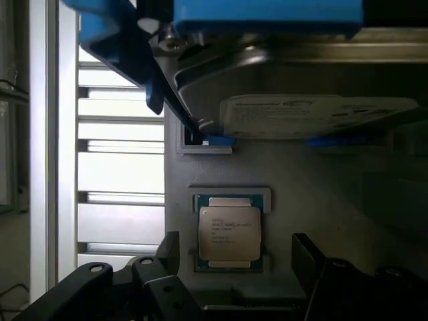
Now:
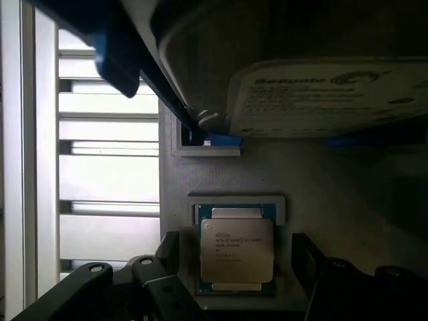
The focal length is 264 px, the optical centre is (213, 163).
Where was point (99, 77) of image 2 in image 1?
[113, 86]
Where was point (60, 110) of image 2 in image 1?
[79, 114]
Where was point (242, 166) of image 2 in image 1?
[235, 163]
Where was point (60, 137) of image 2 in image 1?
[79, 137]
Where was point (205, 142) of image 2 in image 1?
[204, 142]
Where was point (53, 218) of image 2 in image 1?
[72, 206]
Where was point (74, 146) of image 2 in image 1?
[91, 145]
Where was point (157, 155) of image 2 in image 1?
[162, 153]
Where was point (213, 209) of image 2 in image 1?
[210, 199]
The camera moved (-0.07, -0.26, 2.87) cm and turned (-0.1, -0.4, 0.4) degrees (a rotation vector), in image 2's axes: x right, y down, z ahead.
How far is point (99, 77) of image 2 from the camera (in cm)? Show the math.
Match in image 1: (113, 86)
Lens distortion: small
Corrected for the turn = (113, 86) rotated by (0.1, 0.4, -0.4) degrees = (115, 86)
Disparity in x = 115 - 99 = 16 px
Pixels from centre = 115 - 213 = -98 px
Depth = (focal length · move right - pixels from centre · move ahead) / disparity = (264 · (-0.07) - (-98) · 2.87) / 16 = (-18.48 - (-281.26)) / 16 = 262.78 / 16 = 16.4 cm
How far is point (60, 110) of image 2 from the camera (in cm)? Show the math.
Match in image 1: (79, 114)
Lens distortion: small
Corrected for the turn = (79, 114) rotated by (0.1, 0.4, -0.4) degrees = (81, 115)
Disparity in x = 81 - 60 = 21 px
Pixels from centre = 81 - 213 = -132 px
Depth = (focal length · move right - pixels from centre · move ahead) / disparity = (264 · (-0.07) - (-132) · 2.87) / 21 = (-18.48 - (-378.84)) / 21 = 360.36 / 21 = 17.2 cm
